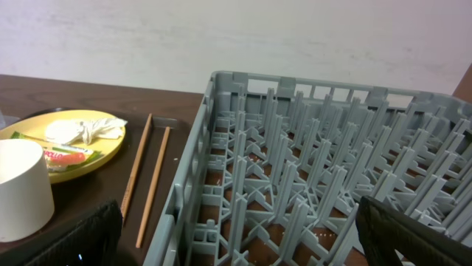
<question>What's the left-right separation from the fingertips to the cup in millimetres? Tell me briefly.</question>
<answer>Maybe 201 mm left.</answer>
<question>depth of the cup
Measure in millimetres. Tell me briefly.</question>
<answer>The camera is 229 mm from the cup.</answer>
